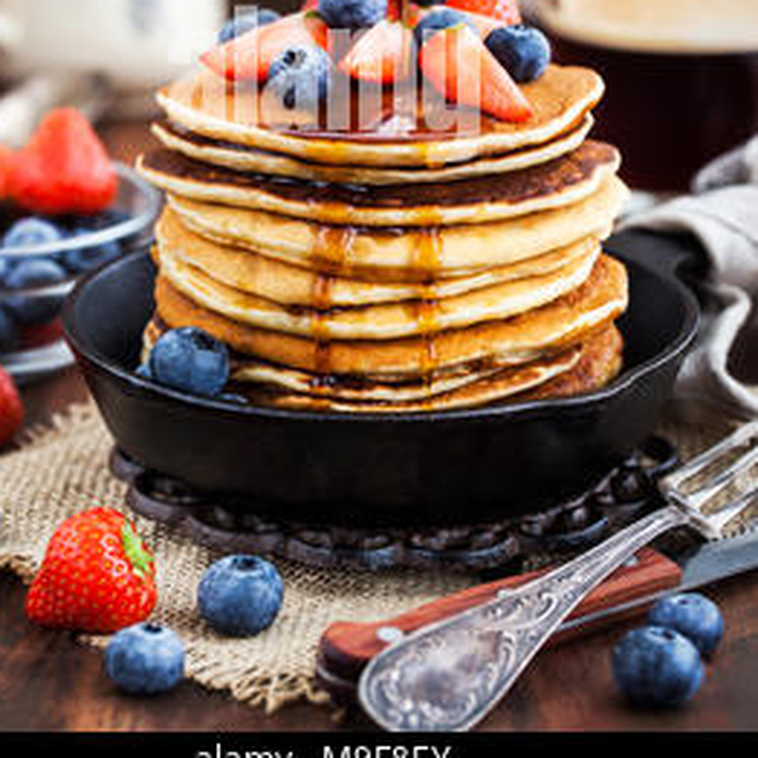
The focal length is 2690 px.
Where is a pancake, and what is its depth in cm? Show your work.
Location: (389, 198)
Edges: (157, 186), (614, 169)
Apparent size = √((614 − 157)² + (186 − 169)²) = 457 px
Physical size ≈ 10.2 cm
Depth = focal length × physical size / apparent size = 2690 × 10.2 / 457 = 60.0 cm
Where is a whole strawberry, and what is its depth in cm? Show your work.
Location: (94, 574)
Edges: (41, 623), (137, 533)
Apparent size = √((137 − 41)² + (623 − 533)²) = 132 px
Physical size ≈ 2.8 cm
Depth = focal length × physical size / apparent size = 2690 × 2.8 / 132 = 57.1 cm
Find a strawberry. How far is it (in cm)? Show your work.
Location: (264, 47)
Edges: (209, 67), (325, 24)
Apparent size = √((325 − 209)² + (67 − 24)²) = 124 px
Physical size ≈ 2.9 cm
Depth = focal length × physical size / apparent size = 2690 × 2.9 / 124 = 62.9 cm
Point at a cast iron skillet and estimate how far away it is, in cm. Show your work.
Location: (371, 441)
Edges: (111, 423), (655, 412)
Apparent size = √((655 − 111)² + (423 − 412)²) = 544 px
Physical size ≈ 12.0 cm
Depth = focal length × physical size / apparent size = 2690 × 12.0 / 544 = 59.3 cm
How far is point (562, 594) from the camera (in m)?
0.567
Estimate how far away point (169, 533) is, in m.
0.625
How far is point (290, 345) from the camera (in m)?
0.608
